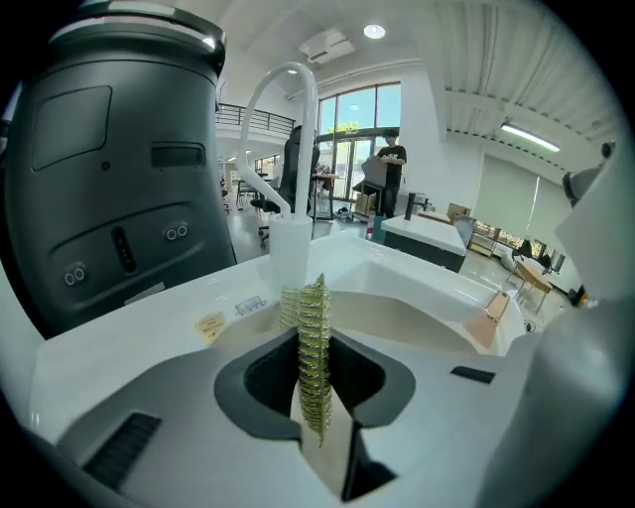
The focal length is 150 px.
Seen from the camera, of the point at (358, 271) and the point at (339, 133) the further one is the point at (339, 133).
The difference in camera distance, the point at (228, 257) minus the point at (281, 366), is 0.33 m.
The point at (431, 191) sits 3.09 m from the camera.
The z-distance from the camera to the point at (363, 140) is 3.98 m.
The point at (249, 228) sits 1.97 m from the camera.
Straight-line distance, the point at (281, 366) to the point at (431, 191): 4.56 m.
